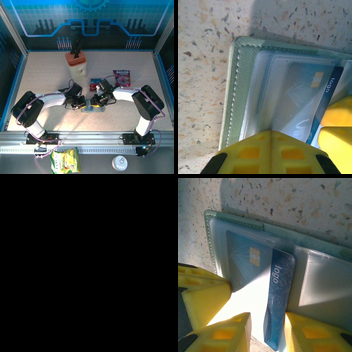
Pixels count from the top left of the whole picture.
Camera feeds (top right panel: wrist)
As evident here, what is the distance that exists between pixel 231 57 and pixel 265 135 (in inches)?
1.87

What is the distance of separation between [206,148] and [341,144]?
0.267 feet

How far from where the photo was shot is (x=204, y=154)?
0.085 meters

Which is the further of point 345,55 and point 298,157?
point 345,55

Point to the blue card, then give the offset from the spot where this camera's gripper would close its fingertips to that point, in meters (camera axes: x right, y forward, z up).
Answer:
(331, 90), offset (0.049, 0.018, 0.031)

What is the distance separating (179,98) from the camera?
0.212 feet

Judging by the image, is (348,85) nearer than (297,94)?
No

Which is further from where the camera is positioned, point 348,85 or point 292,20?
point 348,85

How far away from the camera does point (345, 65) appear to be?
0.111m

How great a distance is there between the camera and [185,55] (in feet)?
0.192

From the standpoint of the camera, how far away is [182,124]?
0.232ft

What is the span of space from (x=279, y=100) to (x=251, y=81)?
0.023 m

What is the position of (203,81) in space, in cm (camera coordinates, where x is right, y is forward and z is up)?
(-2.9, 6.7, 0.3)

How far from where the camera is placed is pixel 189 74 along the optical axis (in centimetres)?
6.2

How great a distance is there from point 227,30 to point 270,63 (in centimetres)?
2.5

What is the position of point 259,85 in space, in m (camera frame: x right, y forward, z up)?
(-0.003, 0.078, 0.000)

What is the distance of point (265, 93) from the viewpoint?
0.262 ft

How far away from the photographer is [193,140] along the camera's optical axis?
0.078 m
